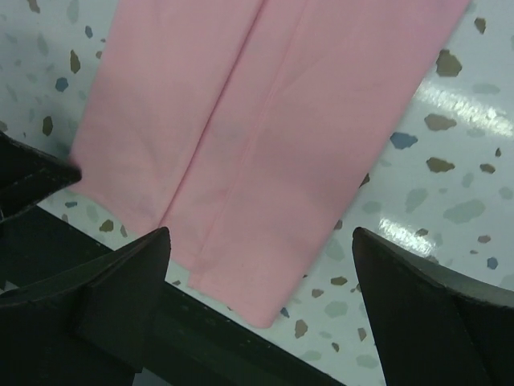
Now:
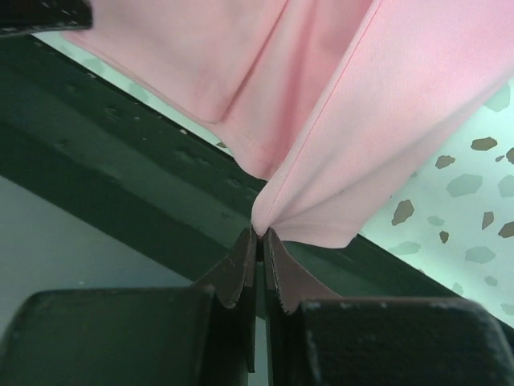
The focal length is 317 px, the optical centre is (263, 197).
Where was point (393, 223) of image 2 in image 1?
[296, 337]
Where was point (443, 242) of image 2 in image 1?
[337, 351]
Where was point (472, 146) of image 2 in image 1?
[331, 283]
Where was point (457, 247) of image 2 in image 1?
[348, 355]
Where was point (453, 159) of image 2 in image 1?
[322, 291]
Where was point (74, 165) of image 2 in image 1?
hidden
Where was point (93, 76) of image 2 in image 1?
[99, 245]
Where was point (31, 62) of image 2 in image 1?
[67, 238]
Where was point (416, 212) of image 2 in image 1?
[309, 328]
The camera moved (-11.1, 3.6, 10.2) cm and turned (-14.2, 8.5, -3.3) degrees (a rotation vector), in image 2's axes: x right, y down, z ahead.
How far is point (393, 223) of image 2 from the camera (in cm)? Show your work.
Same point in image 1: (296, 337)
Lens distortion: small
Corrected for the turn = (296, 337) rotated by (14.2, -8.5, 3.3) degrees = (243, 251)
Disparity in x = 243 - 393 = -150 px
Pixels from centre = 243 - 263 = -20 px
Depth = (focal length * move right - pixels from centre * move ahead) / disparity = (317 * (-11.1) - (-20) * 10.2) / (-150) = (-3518.7 - (-204)) / (-150) = -3314.7 / (-150) = 22.1 cm
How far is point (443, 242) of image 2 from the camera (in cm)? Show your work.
Same point in image 1: (337, 351)
Lens distortion: small
Corrected for the turn = (337, 351) rotated by (14.2, -8.5, 3.3) degrees = (279, 263)
Disparity in x = 279 - 443 = -164 px
Pixels from centre = 279 - 263 = 16 px
Depth = (focal length * move right - pixels from centre * move ahead) / disparity = (317 * (-11.1) - 16 * 10.2) / (-164) = (-3518.7 - 163.2) / (-164) = -3681.9 / (-164) = 22.5 cm
